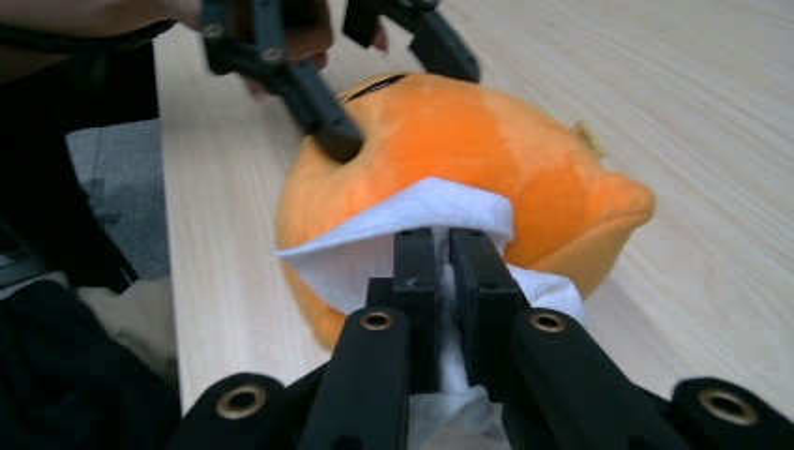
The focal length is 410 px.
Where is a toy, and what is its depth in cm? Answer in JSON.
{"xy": [450, 130], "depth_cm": 13.6}
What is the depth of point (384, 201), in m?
0.112
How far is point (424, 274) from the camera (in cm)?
7.9
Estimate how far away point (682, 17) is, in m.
0.350
